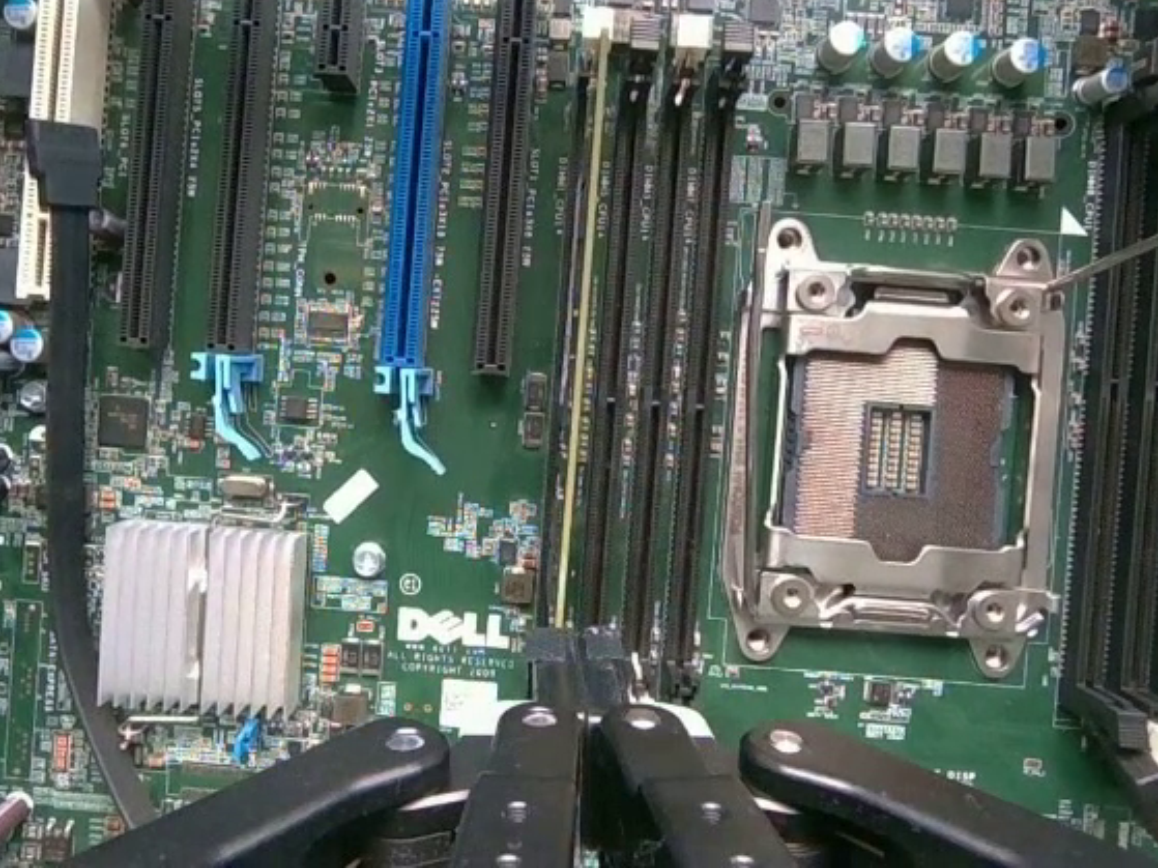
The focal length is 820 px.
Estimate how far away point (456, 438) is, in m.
0.192
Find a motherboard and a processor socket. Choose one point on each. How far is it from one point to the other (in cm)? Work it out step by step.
Motherboard: pixel (533, 158), depth ≈ 19.2 cm
Processor socket: pixel (898, 421), depth ≈ 18.9 cm
Difference in the image plane ≈ 10.5 cm
Depth difference = 19.2 - 18.9 = 0.3 cm
Total distance = √(difference in the image plane² + depth difference²) = √(10.5² + 0.3²) = 10.5 cm
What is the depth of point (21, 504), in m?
0.194
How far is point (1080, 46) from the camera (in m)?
0.188
